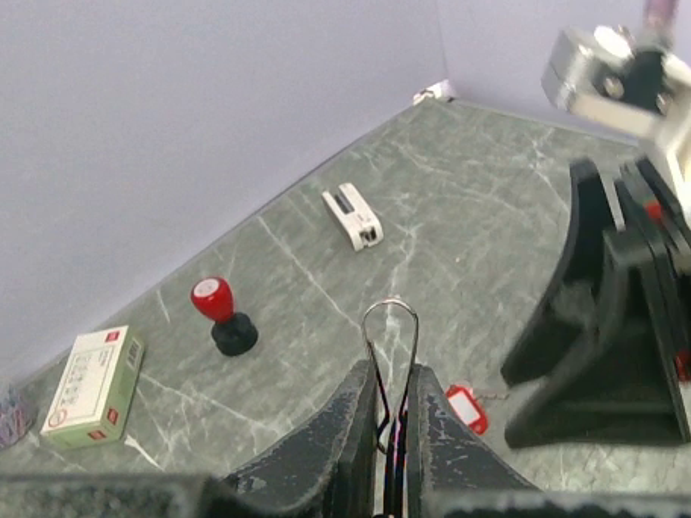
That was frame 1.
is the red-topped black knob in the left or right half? left
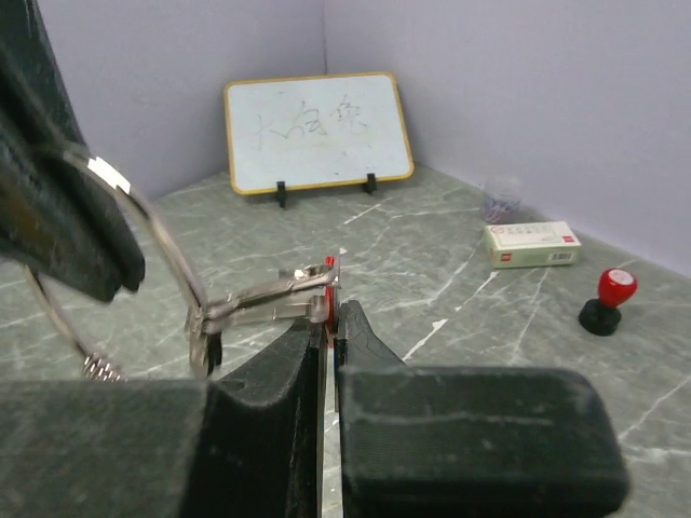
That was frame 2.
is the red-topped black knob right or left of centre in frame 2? right
